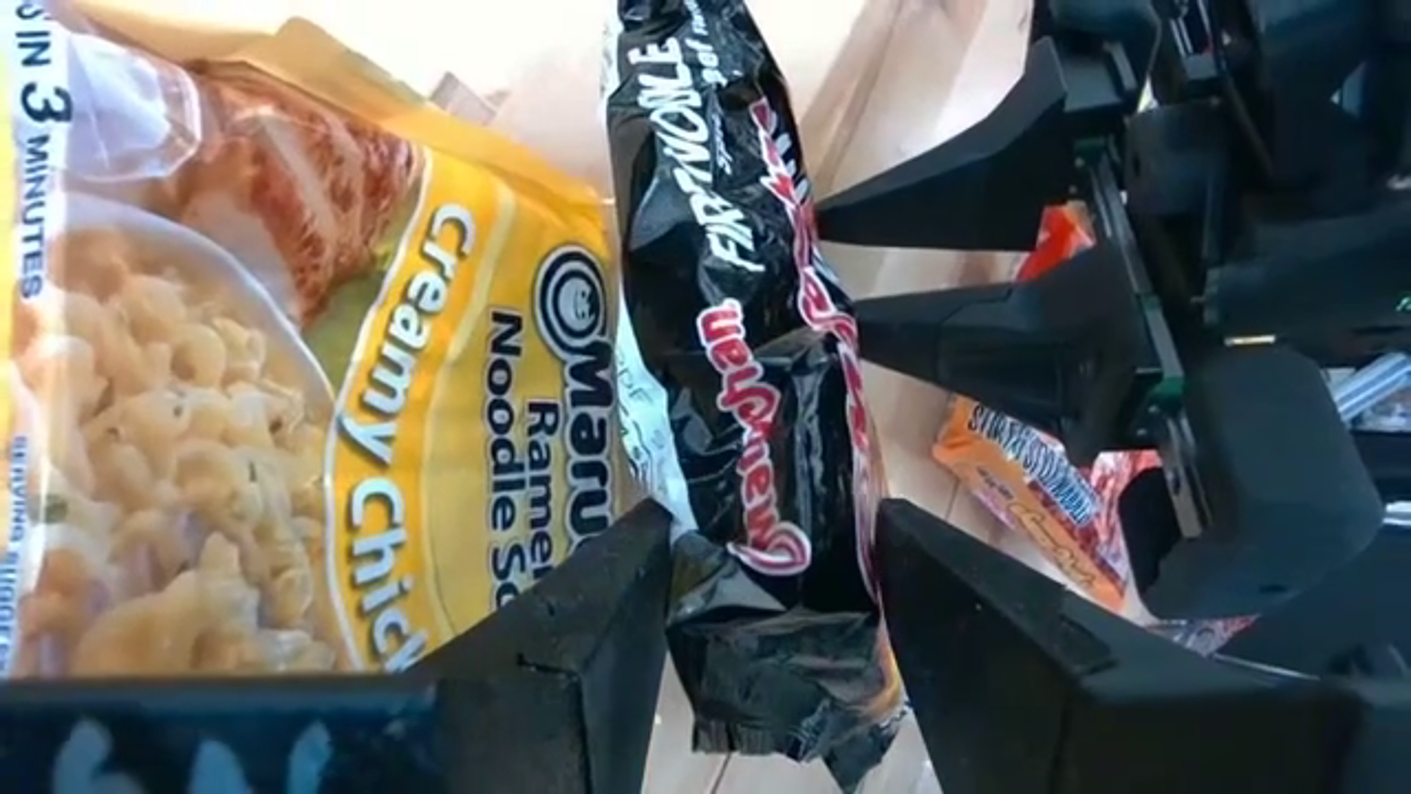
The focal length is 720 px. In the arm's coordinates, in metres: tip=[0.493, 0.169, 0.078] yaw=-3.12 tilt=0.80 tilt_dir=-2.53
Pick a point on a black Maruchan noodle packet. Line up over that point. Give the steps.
Black Maruchan noodle packet: pixel (739, 356)
Going straight down, the gripper lands at: (777, 528)
Gap right in the picture ≈ -0.013 m
Gap up in the picture ≈ 0.025 m
Picture right, in the arm's axes = (cos(yaw), sin(yaw)) = (cos(-3.12), sin(-3.12)) = (-1.000, -0.022)
Picture up, in the arm's axes = (-sin(yaw), cos(yaw)) = (0.022, -1.000)
Move = gap right × picture right + gap up × picture up = -0.013 × (-1.000, -0.022) + 0.025 × (0.022, -1.000) = (0.014, -0.025) m
Target = tip + move = (0.493, 0.169) + (0.014, -0.025) = (0.507, 0.144) m
Length of the move = √(0.014² + (-0.025)²) = 0.029 m
Lined up to begin with (within 0.02 m)? 0.029 ≥ 0.02, so no
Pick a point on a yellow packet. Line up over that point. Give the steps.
Yellow packet: pixel (267, 398)
Going straight down, the gripper lands at: (777, 528)
Gap right in the picture ≈ -0.064 m
Gap up in the picture ≈ 0.019 m
Picture right, in the arm's axes = (cos(yaw), sin(yaw)) = (cos(-3.12), sin(-3.12)) = (-1.000, -0.022)
Picture up, in the arm's axes = (-sin(yaw), cos(yaw)) = (0.022, -1.000)
Move = gap right × picture right + gap up × picture up = -0.064 × (-1.000, -0.022) + 0.019 × (0.022, -1.000) = (0.064, -0.018) m
Target = tip + move = (0.493, 0.169) + (0.064, -0.018) = (0.557, 0.151) m
Length of the move = √(0.064² + (-0.018)²) = 0.066 m
Lined up to begin with (within 0.02 m)? 0.066 ≥ 0.02, so no
